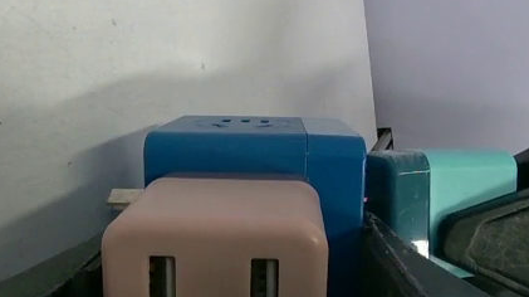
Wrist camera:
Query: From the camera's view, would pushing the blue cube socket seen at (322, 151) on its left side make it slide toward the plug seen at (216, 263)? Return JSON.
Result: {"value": "no"}
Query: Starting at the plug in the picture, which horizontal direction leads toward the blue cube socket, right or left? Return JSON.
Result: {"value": "right"}
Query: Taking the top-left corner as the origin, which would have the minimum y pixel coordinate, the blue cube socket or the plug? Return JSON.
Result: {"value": "the blue cube socket"}
